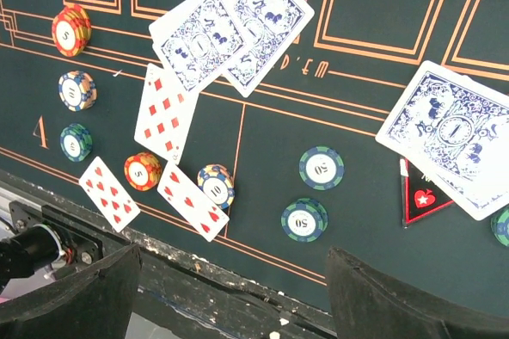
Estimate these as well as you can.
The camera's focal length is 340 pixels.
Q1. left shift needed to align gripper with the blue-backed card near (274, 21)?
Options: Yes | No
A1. No

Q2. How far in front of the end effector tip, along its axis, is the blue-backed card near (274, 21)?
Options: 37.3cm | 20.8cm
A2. 20.8cm

